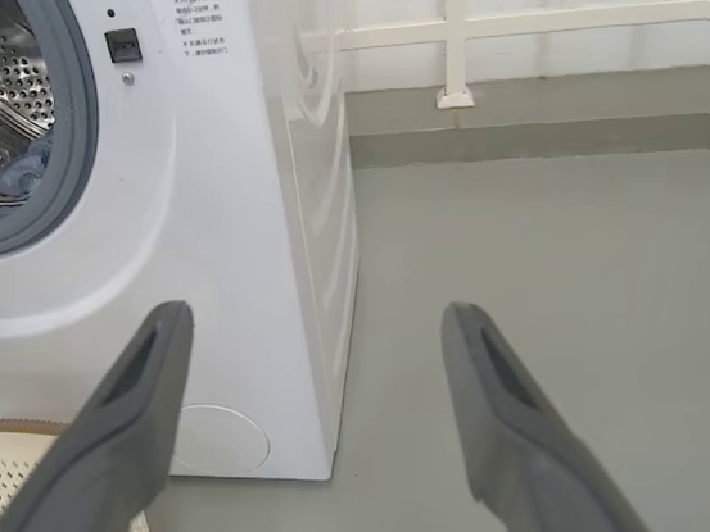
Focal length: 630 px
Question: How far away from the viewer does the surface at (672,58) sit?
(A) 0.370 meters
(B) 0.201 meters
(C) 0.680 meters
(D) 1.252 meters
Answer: (D) 1.252 meters

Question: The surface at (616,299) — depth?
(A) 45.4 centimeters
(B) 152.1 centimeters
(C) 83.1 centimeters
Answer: (C) 83.1 centimeters

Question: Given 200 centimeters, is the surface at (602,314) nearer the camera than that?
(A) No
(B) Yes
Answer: (B) Yes

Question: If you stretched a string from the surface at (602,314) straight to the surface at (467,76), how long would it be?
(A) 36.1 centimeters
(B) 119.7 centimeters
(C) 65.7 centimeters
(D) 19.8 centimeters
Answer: (C) 65.7 centimeters

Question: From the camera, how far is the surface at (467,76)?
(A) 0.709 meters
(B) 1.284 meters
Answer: (B) 1.284 meters

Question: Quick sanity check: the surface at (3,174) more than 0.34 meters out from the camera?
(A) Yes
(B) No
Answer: (A) Yes

